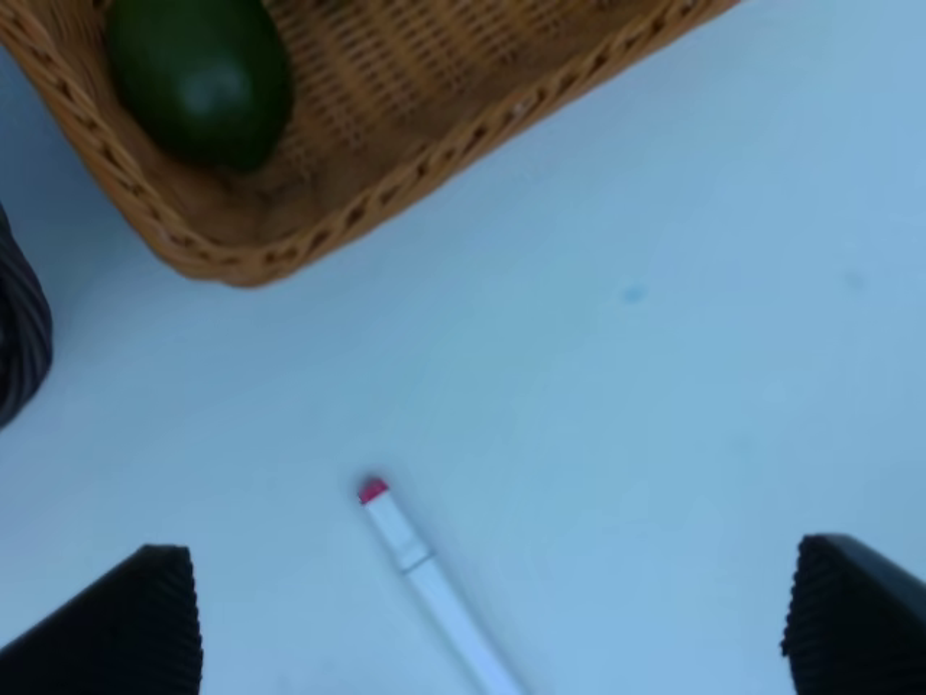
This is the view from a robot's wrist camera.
<question>Which side edge of the image is the dark green round fruit at pixel [200, 65] not nearer to than the white-pink marker at pixel [415, 561], right or left?</question>
<answer>right</answer>
<question>Reading this image like a line of English text, which would you reach first, the dark green round fruit at pixel [200, 65] or the white-pink marker at pixel [415, 561]?</question>
<answer>the dark green round fruit</answer>
